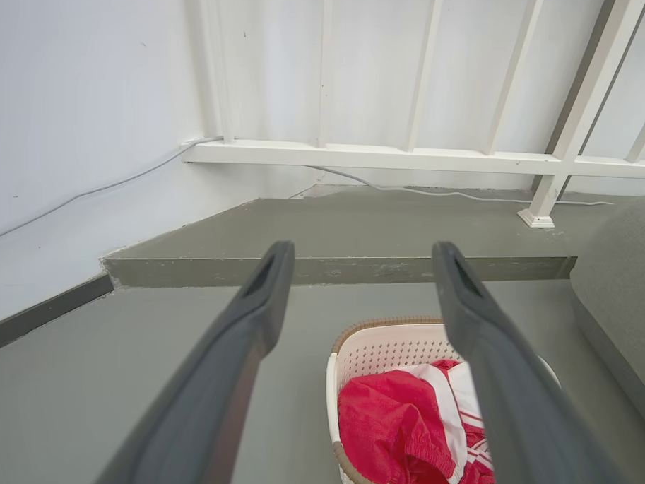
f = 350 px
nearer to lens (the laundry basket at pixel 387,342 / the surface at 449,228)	laundry basket at pixel 387,342
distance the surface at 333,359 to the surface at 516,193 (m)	0.848
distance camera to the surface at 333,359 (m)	0.442
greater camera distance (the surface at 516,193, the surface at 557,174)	surface at 516,193
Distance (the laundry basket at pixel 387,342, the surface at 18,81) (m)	0.643
